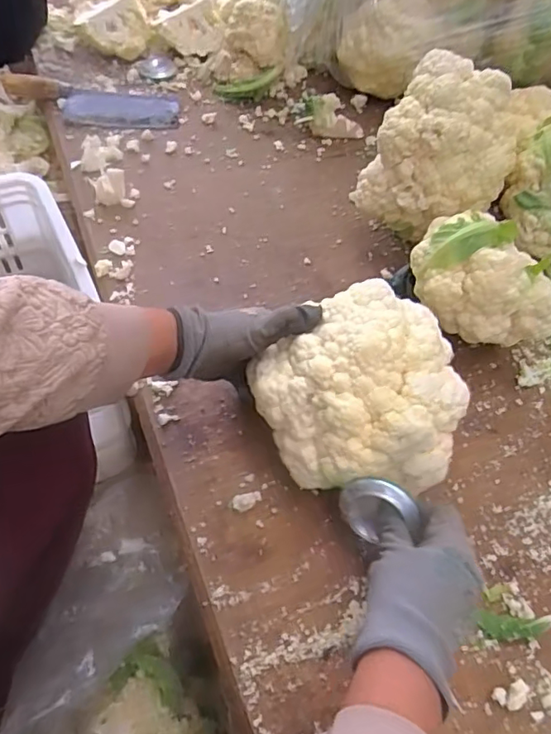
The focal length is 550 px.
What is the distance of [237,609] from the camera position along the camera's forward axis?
0.420 m

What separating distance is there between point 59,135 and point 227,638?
2.376 ft

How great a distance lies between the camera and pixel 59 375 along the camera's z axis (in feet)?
1.118

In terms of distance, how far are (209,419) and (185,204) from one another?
12.91 inches

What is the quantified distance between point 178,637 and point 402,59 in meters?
0.831

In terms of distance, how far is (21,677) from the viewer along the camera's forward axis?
0.491 meters

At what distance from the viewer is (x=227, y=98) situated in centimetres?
86.2

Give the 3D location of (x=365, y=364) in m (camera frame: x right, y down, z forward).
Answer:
(0.067, -0.002, 0.411)

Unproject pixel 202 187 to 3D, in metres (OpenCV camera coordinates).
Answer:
(-0.098, -0.241, 0.734)

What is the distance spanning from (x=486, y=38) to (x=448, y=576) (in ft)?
2.525

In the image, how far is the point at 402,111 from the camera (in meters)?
0.580

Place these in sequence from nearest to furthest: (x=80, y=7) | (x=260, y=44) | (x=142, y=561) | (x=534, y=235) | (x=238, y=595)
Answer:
(x=238, y=595)
(x=142, y=561)
(x=534, y=235)
(x=260, y=44)
(x=80, y=7)

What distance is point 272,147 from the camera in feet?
2.634

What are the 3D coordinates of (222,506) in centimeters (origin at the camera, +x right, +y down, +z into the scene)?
(-4.6, 11.9, 46.9)

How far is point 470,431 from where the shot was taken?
0.529 m

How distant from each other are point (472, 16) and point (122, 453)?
2.464ft

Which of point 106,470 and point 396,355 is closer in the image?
point 396,355

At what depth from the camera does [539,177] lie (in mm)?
626

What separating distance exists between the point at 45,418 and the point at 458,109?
1.617 ft

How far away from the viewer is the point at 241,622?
0.414m

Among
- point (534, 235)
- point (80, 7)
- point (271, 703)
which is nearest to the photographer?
point (271, 703)

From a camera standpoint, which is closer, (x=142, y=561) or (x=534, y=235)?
(x=142, y=561)

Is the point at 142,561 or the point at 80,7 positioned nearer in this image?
the point at 142,561
